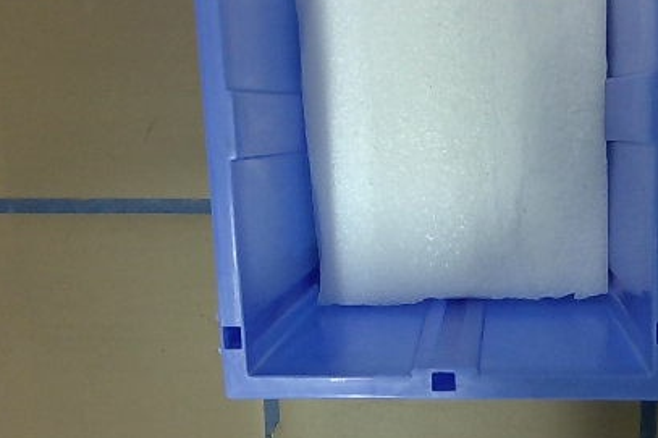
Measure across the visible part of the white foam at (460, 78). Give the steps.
Real span ≈ 16.7 cm
Edge pixels: (303, 78), (603, 78)
Apparent span = 603 - 303 = 300 px
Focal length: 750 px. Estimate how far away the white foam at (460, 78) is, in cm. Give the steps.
Depth = focal length · real span / apparent span = 750 · 16.7 / 300 = 41.8 cm
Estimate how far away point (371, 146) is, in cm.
43.0
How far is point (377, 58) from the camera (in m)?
0.421
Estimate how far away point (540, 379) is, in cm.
33.5
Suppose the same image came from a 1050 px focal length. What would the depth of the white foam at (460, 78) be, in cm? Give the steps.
Depth = focal length · real span / apparent span = 1050 · 16.7 / 300 = 58.5 cm
